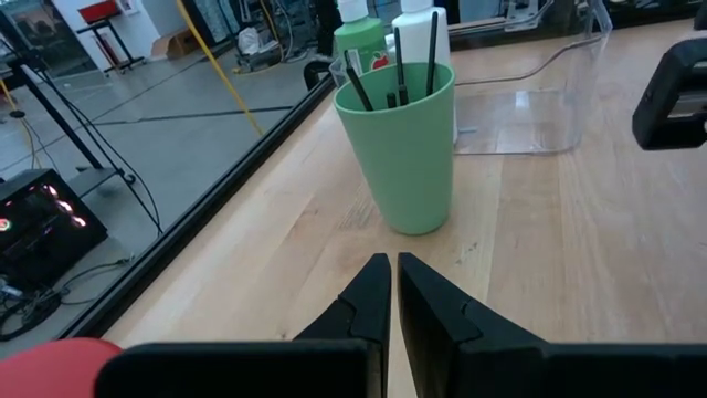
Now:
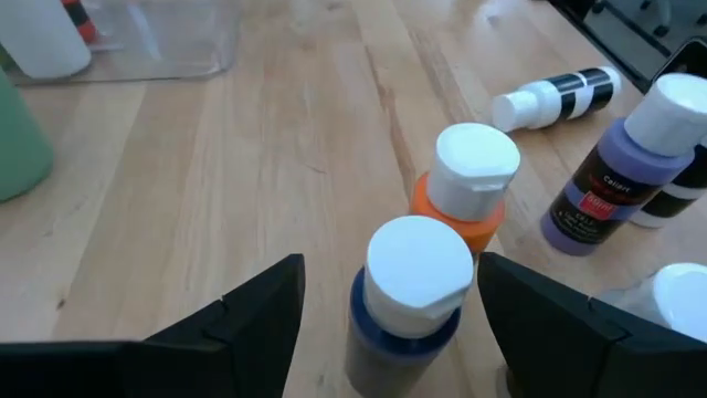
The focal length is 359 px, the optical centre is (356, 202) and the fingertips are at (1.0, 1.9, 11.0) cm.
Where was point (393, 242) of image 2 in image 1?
out of view
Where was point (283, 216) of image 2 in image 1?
[683, 286]
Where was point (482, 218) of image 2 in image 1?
out of view
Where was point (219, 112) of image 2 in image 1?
[578, 182]
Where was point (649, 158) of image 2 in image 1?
out of view
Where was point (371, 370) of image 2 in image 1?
out of view
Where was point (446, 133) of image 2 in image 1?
out of view
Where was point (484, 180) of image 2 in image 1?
out of view
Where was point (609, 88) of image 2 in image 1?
out of view
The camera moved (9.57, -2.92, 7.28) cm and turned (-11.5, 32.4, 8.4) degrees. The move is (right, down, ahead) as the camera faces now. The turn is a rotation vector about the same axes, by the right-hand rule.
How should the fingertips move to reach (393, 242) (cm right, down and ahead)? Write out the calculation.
Match in image 1: out of view, so can't triangulate
Depth ≈ 9.2 cm
Right of the camera = (x − centre x) × depth ÷ focal length = (393 − 356) × 9.2 ÷ 359 = 0.9 cm
Down from the camera = (y − centre y) × depth ÷ focal length = (242 − 202) × 9.2 ÷ 359 = 1.0 cm
Offset = (right, down, depth) − fingertips = (0.9, 1.0, 9.2) − (1.0, 1.9, 11.0) = (-0.1, -0.9, -1.8) cm
Between the fingers? maybe
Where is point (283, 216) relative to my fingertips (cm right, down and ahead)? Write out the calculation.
Match in image 1: (683, 286)
Lens distortion: small
Corrected for the turn = (683, 286) rotated by (11.5, -32.4, -8.4) degrees = (419, 176)
Parallax in x = 419 − 283 = 136 px
Pixels from centre = 419 − 356 = 63 px
Depth = (focal length × move right − pixels from centre × move ahead) ÷ parallax = (359 × 9.57 − 63 × 7.28) ÷ 136 = (3435.63 − 458.64) ÷ 136 = 2976.99 ÷ 136 = 21.9 cm
Right of the camera = (x − centre x) × depth ÷ focal length = (283 − 356) × 21.9 ÷ 359 = -4.5 cm
Down from the camera = (y − centre y) × depth ÷ focal length = (216 − 202) × 21.9 ÷ 359 = 0.9 cm
Offset = (right, down, depth) − fingertips = (-4.5, 0.9, 21.9) − (1.0, 1.9, 11.0) = (-5.5, -1.0, 10.9) cm
Between the fingers? no
